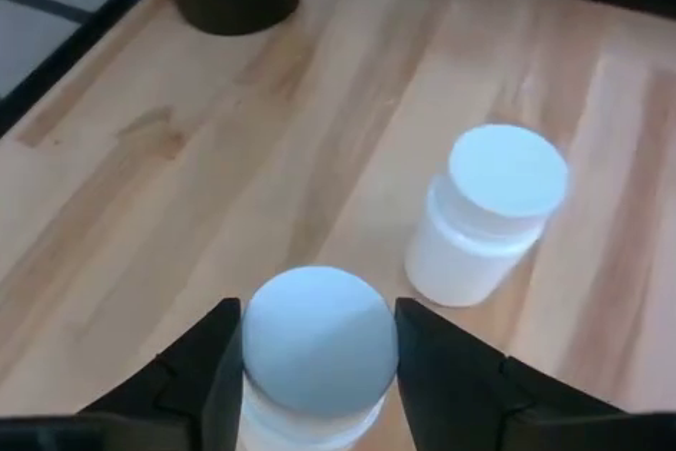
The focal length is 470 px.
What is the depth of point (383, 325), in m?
0.101
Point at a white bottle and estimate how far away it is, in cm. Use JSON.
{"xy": [497, 195], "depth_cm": 13.8}
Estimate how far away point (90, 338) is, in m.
0.196
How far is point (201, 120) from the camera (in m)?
0.251
